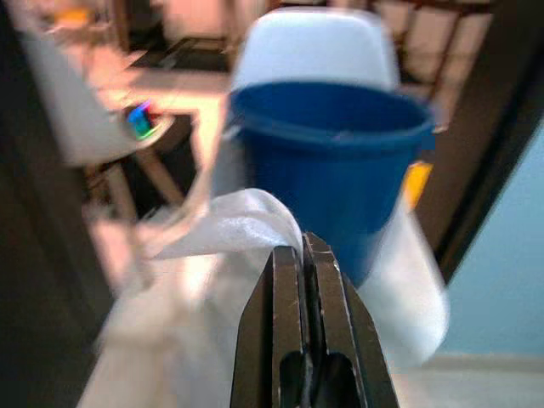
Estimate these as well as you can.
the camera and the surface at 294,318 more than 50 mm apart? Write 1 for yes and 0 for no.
1
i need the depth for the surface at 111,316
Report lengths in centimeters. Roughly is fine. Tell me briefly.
Seen from the camera, the surface at 111,316 lies at a depth of 98 cm.
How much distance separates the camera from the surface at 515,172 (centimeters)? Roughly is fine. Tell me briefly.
The surface at 515,172 appears at a camera distance of 57 cm.
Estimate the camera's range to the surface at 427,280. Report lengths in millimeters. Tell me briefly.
The surface at 427,280 appears at a camera distance of 525 mm.
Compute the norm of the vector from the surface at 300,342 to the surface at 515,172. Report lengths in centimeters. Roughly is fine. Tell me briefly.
Straight-line distance, the surface at 300,342 to the surface at 515,172: 64 cm.
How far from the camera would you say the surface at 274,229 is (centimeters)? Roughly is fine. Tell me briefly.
The depth of the surface at 274,229 is 11 cm.
